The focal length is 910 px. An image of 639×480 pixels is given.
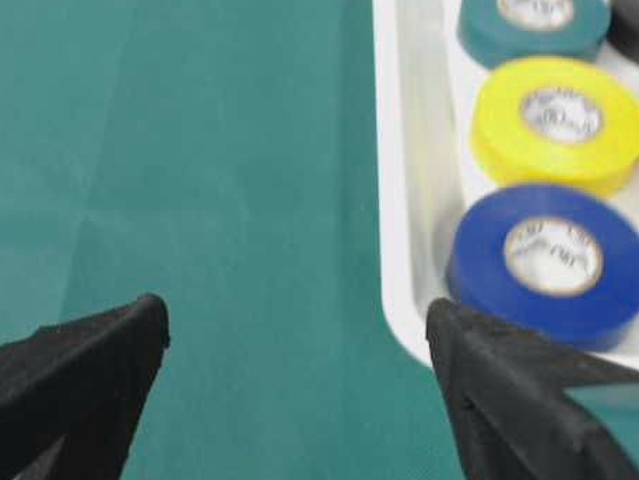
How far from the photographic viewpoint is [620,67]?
1.454 ft

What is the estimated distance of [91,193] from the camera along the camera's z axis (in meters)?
0.382

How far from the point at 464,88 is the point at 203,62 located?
0.409ft

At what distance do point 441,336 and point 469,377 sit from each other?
1.6 centimetres

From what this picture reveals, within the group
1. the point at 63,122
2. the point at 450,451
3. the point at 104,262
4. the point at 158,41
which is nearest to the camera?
the point at 450,451

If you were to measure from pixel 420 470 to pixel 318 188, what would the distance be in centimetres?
13.5

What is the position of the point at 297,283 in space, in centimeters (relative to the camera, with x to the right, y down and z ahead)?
(-0.9, 1.7, 35.5)

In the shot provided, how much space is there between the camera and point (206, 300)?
0.348 metres

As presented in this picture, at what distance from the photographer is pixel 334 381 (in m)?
0.326

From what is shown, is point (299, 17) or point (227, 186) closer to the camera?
point (227, 186)

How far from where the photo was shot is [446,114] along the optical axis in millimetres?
416

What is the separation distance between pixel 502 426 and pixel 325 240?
257mm

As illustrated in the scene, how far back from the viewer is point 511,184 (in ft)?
1.242

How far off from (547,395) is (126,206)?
0.300 metres

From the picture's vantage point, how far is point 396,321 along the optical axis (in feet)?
0.971

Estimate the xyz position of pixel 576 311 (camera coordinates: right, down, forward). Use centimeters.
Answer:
(9.2, 2.5, 32.2)

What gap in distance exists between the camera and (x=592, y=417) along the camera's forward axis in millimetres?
91

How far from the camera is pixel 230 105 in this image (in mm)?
420

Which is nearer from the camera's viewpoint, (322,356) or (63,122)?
(322,356)

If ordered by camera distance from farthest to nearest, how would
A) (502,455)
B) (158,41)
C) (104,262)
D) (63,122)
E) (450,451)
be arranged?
(158,41) → (63,122) → (104,262) → (450,451) → (502,455)

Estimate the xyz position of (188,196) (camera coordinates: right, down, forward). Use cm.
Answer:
(-5.5, -1.8, 38.3)

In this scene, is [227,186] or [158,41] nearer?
[227,186]

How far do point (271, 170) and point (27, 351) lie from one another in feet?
0.920
